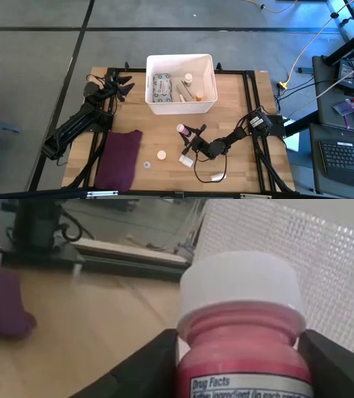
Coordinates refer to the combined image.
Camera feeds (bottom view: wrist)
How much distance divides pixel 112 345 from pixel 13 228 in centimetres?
25.7

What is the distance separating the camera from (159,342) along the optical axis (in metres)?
0.09

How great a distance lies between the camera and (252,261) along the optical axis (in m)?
0.10

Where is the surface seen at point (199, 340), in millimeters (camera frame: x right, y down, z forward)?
(6, 12, 96)

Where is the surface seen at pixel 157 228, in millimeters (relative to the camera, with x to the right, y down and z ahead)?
(-228, -827, 4006)

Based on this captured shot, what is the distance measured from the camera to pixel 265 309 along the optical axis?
0.300ft

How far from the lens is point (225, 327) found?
0.09 meters

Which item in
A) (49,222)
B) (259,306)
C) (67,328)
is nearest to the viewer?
(259,306)

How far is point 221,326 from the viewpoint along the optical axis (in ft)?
0.31

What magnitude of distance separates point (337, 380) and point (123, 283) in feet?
1.61

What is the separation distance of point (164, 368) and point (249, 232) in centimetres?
18.8

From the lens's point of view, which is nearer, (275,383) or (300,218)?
(275,383)

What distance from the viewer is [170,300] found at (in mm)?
548

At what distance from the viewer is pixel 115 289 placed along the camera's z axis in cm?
51.6

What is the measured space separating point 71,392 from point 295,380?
23.5cm

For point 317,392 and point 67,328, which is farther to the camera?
point 67,328

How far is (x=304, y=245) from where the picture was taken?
0.21 m
